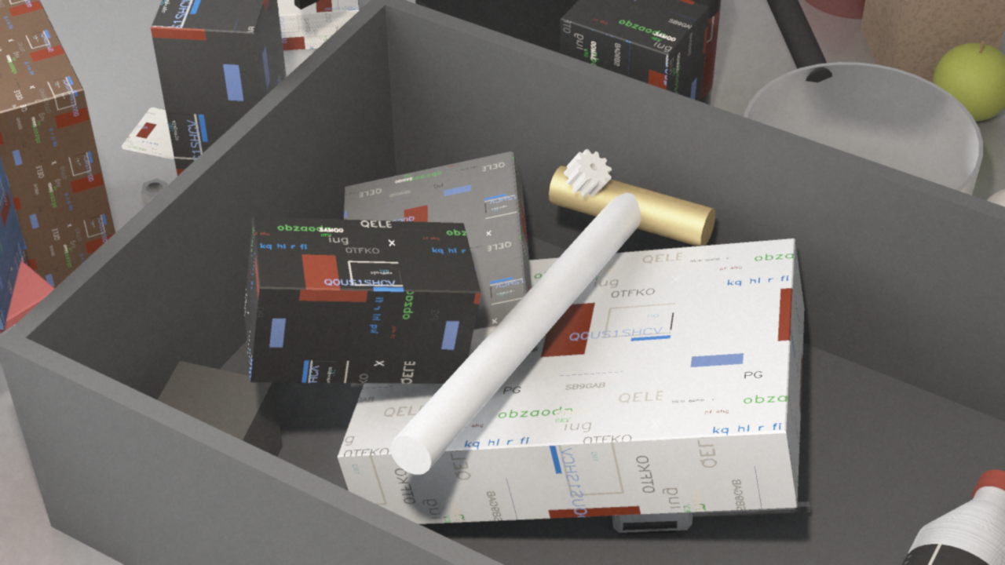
Tell me the distance between the hammer at x=546, y=306 and pixel x=994, y=143. Answer in centimeters. A rough figure will do. 51 cm.
Compute the depth of pixel x=994, y=143 in camera coordinates. Answer in centimeters. A rough figure will do. 137 cm.
Work out how far the box at x=359, y=300 is from the camera's viewpoint. Answer in centimeters. A rough figure will do. 97 cm.
Determine whether the hammer at x=546, y=306 is positioned at a distance of less than 56 cm from the camera. No.
I'd like to know the distance between pixel x=85, y=90 and the gear at x=587, y=173. Answer in centimeters. A rough figure will do. 50 cm.
